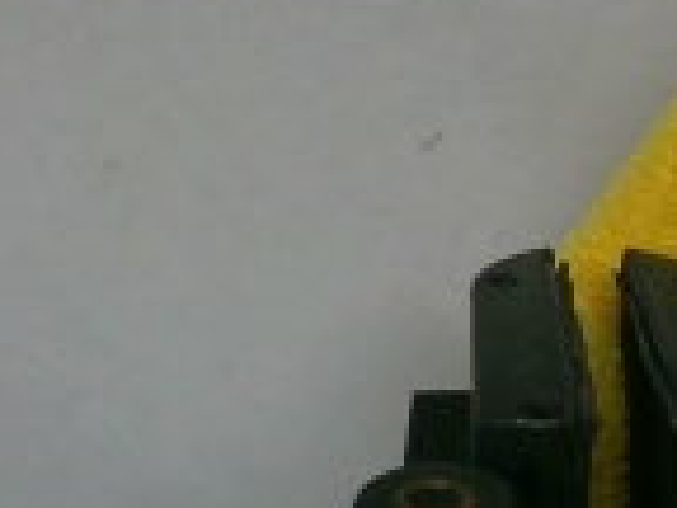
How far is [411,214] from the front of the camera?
0.432ft

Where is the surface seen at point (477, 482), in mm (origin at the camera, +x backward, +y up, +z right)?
(-70, -16, 10)

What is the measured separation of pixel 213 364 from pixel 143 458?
0.044ft

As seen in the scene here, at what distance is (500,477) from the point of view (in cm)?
7.5

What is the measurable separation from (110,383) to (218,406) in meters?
0.013

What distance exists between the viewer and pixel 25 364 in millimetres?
128

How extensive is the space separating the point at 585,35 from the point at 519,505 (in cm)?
8.5

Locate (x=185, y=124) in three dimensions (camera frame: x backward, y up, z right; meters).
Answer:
(-0.140, 0.017, -0.019)

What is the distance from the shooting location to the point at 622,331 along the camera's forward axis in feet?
0.308

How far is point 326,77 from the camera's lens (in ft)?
0.462

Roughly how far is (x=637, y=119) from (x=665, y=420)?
69 millimetres

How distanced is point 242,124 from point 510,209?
0.037 meters

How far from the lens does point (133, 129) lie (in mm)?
140

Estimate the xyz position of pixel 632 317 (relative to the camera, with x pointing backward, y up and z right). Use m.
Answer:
(-0.090, -0.006, 0.027)

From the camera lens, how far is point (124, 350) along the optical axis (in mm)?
128

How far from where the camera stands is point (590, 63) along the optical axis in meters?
0.139

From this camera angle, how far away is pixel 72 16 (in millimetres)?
148

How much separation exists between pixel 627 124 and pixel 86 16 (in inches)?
2.99
